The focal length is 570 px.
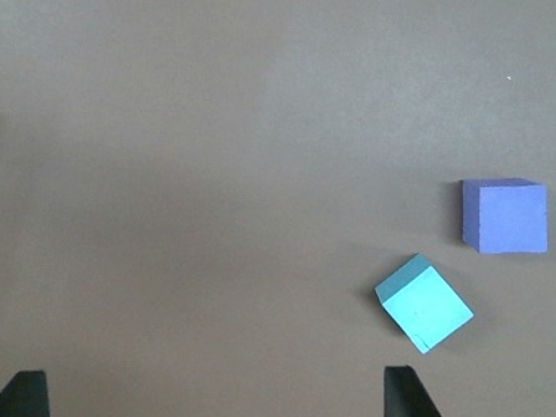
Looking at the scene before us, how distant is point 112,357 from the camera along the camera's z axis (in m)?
0.615

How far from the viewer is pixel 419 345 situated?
1.771ft

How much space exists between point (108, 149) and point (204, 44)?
148 mm

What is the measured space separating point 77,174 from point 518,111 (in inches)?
17.84

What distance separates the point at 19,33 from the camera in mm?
578

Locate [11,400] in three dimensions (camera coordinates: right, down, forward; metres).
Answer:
(-0.063, 0.045, 0.135)

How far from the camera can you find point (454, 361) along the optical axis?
596 millimetres

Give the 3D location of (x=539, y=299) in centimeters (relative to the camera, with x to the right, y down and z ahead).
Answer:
(25.9, 9.0, 58.4)

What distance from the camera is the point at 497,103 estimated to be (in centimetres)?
56.2

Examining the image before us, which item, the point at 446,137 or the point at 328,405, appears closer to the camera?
the point at 446,137

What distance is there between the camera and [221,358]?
609mm

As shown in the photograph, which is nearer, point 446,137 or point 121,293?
point 446,137

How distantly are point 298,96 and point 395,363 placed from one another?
0.290 m

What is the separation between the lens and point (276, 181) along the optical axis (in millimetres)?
584

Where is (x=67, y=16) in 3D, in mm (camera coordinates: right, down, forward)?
(-220, -200, 574)

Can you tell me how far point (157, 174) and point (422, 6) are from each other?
316 millimetres

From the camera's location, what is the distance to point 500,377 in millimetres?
595

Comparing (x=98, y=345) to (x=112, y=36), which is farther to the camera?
(x=98, y=345)

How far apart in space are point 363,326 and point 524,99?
277 mm

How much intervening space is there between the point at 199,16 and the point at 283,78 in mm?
107

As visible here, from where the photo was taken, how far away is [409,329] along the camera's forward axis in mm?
539
